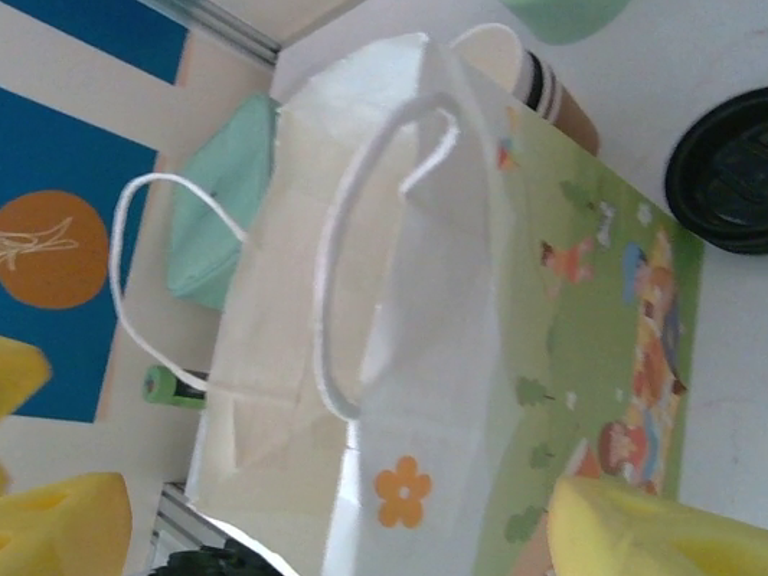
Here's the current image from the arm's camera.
Measured against the claw, the black lid lies right.
The side offset from the fingertips to the cup at 493,48 works out to 10.3 centimetres right.
For a straight-on approach to the white handle at 418,105, shift the end effector 2.9 centimetres right and 4.3 centimetres up.
The remaining forward travel before the fingers are even with the white handle at 418,105 is 14.8 centimetres.
In the camera picture, the jaws need to travel toward the cup at 493,48 by going up.
Only counting the approach direction, the cup at 493,48 is forward of the fingertip plane by 34.1 centimetres.
The forward offset of the black lid from the gripper's fingertips along the approach axis is 26.1 centimetres.
